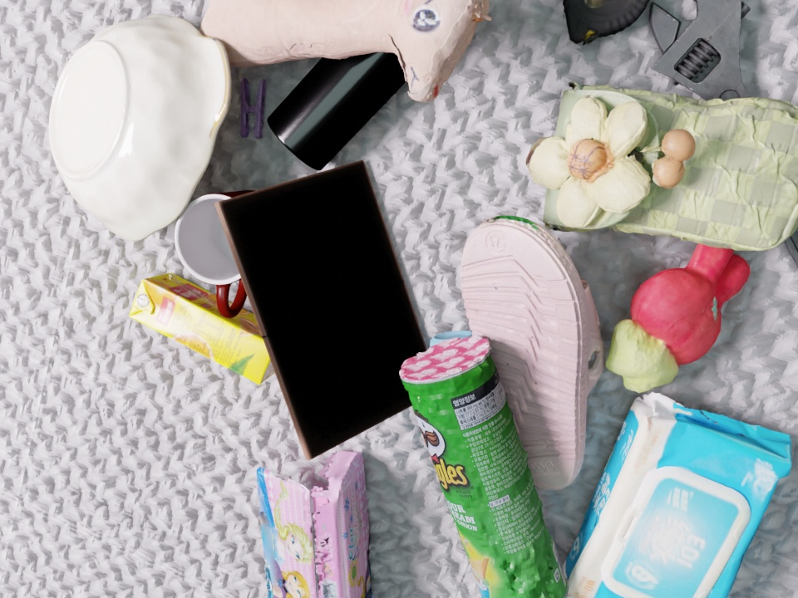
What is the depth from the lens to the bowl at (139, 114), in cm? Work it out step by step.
Edges: (139, 18), (139, 240)
True size across the line of sight ~ 18.1 cm
Size in pixels = 240 - 18 = 222 px
Focal length ~ 760 px
Distance = focal length * true size / size in pixels = 760 * 18.1 / 222 = 62.0 cm
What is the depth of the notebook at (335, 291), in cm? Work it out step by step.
Edges: (286, 181), (371, 427)
True size across the line of sight ~ 21.1 cm
Size in pixels = sqrt((371 - 286)**2 + (427 - 181)**2) = 260 px
Distance = focal length * true size / size in pixels = 760 * 21.1 / 260 = 61.7 cm
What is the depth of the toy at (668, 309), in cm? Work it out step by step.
Edges: (716, 247), (632, 391)
True size across the line of sight ~ 12.6 cm
Size in pixels = sqrt((716 - 632)**2 + (391 - 247)**2) = 167 px
Distance = focal length * true size / size in pixels = 760 * 12.6 / 167 = 57.3 cm
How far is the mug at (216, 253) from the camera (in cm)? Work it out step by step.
Edges: (233, 191), (228, 318)
True size across the line of sight ~ 10.8 cm
Size in pixels = sqrt((233 - 228)**2 + (318 - 191)**2) = 127 px
Distance = focal length * true size / size in pixels = 760 * 10.8 / 127 = 64.6 cm
